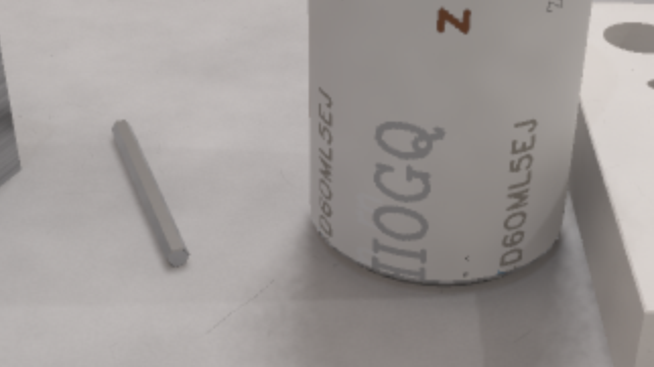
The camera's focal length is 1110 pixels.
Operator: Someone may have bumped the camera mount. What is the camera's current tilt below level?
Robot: ~32 degrees
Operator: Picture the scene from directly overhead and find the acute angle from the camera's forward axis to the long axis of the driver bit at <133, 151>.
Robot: ~20 degrees
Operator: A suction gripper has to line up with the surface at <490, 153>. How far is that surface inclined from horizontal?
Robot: ~90 degrees
